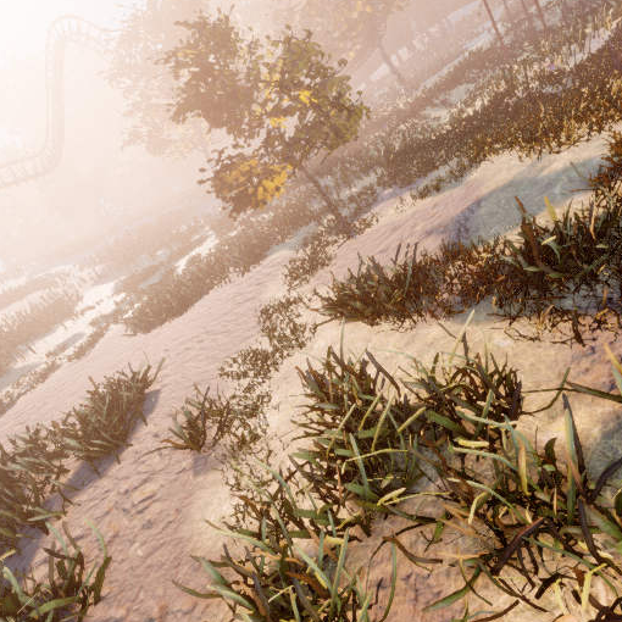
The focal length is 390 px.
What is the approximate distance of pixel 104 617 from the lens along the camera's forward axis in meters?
5.13

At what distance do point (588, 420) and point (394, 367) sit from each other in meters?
3.14

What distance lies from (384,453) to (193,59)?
1145 centimetres

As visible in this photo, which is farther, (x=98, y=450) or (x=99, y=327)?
(x=99, y=327)

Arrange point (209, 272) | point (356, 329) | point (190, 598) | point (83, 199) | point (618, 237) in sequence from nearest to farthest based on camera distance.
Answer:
point (190, 598) → point (618, 237) → point (356, 329) → point (209, 272) → point (83, 199)

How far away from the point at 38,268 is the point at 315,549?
58.0 metres

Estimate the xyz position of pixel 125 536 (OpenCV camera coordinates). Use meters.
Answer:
(-3.05, 3.72, 6.36)

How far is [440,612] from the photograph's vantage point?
3.25 m

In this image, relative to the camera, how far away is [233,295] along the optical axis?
1553 cm

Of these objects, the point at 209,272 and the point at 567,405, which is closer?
the point at 567,405

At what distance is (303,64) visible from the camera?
1077 cm

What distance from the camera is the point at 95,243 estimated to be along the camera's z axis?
168 feet

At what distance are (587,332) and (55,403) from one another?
656 inches

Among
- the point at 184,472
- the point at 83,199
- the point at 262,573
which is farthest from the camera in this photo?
the point at 83,199

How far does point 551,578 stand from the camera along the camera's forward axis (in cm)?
276

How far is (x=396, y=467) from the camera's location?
191 inches

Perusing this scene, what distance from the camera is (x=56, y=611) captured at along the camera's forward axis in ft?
18.1

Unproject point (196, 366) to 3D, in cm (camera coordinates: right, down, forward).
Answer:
(-327, 164, 1137)

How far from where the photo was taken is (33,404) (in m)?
16.0

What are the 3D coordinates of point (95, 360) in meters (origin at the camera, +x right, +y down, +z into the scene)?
(-9.17, 2.17, 17.04)

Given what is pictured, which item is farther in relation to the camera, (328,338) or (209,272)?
(209,272)

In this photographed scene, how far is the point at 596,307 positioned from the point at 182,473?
23.7ft

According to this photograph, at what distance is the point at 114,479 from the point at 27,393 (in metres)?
13.0
